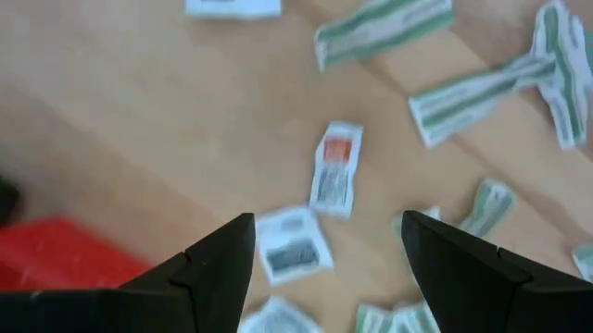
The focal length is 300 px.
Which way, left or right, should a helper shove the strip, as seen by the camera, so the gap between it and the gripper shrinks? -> Left.
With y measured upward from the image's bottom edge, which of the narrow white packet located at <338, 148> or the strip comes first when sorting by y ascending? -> The narrow white packet.
